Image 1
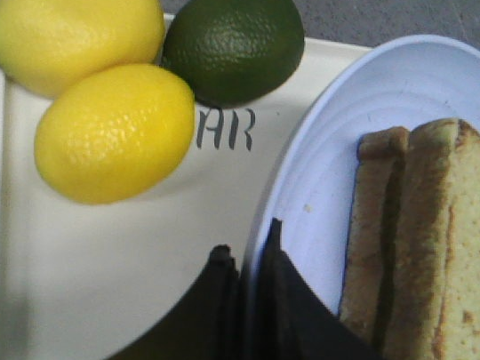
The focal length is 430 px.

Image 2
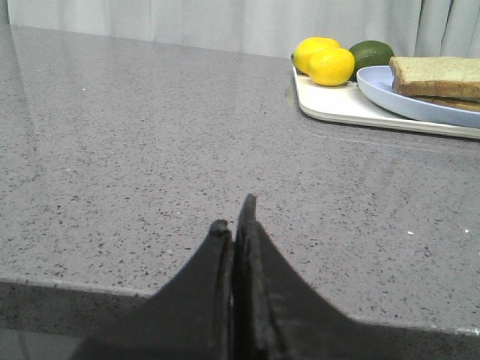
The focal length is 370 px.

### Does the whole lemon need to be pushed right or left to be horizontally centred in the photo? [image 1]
right

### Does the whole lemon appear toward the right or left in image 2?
right

